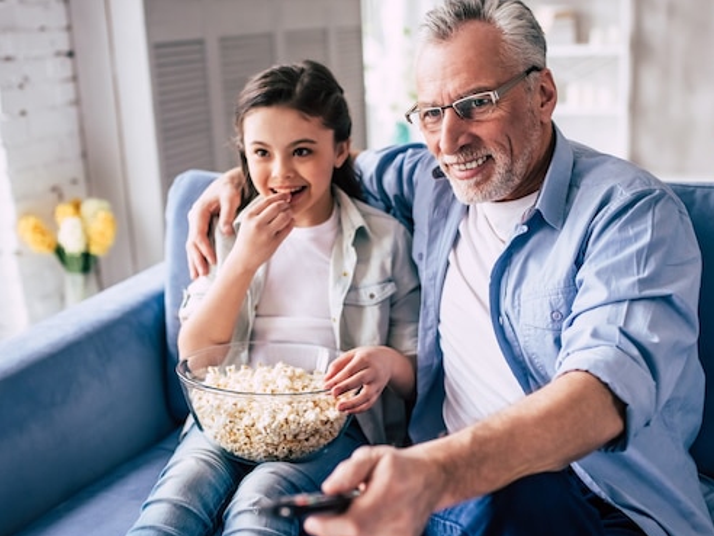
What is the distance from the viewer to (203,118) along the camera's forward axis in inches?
112

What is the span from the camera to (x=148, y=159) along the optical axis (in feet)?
8.49

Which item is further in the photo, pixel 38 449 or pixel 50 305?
pixel 50 305

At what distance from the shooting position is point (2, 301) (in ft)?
7.90

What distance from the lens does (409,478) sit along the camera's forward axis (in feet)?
2.82

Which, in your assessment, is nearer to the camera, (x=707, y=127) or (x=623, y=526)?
(x=623, y=526)

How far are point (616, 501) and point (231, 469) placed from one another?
0.61 m

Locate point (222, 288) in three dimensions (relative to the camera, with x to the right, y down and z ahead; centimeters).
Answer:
(-25, 4, 158)

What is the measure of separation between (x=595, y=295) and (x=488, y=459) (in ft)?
1.13

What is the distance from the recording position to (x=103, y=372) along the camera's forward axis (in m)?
1.69

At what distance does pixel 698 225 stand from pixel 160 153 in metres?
1.63

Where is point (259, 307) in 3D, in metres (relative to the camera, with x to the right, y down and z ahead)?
(-0.19, 0.08, 1.68)

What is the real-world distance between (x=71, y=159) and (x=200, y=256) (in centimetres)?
104

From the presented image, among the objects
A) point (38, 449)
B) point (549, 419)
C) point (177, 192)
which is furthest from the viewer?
point (177, 192)

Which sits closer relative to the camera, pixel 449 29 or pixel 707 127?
pixel 449 29

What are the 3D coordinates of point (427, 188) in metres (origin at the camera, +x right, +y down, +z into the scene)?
(0.14, -0.15, 1.67)

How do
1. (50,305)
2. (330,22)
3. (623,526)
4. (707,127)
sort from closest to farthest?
(623,526), (50,305), (330,22), (707,127)

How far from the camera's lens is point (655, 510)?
1279 millimetres

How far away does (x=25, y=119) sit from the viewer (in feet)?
7.74

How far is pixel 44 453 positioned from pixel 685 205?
4.05 feet

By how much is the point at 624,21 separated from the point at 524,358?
4810 mm

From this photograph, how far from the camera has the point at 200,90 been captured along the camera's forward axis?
282cm

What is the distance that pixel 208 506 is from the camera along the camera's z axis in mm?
1337
